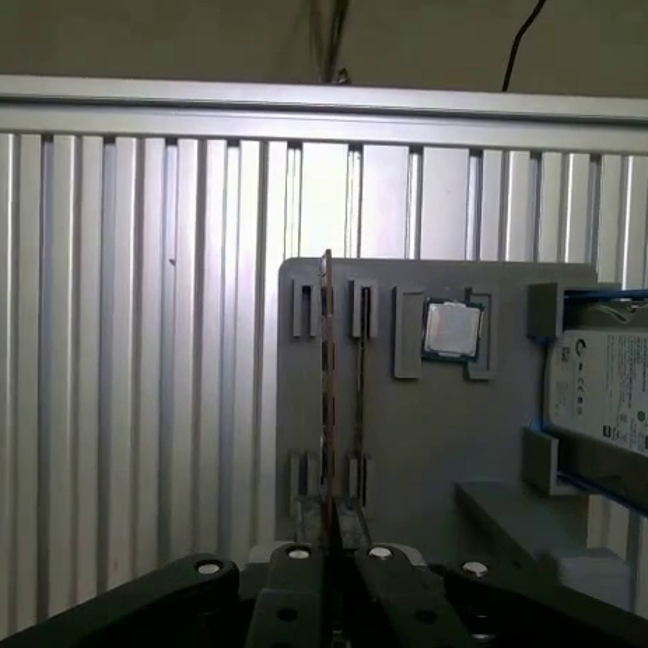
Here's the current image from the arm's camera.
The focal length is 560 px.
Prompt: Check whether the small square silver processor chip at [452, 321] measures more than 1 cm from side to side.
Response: Yes.

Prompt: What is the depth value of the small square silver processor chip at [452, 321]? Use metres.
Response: Around 0.341 m.

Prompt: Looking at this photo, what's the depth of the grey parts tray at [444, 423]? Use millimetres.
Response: Around 356 mm.

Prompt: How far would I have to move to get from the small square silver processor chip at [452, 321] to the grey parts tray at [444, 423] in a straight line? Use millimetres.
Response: Around 67 mm.

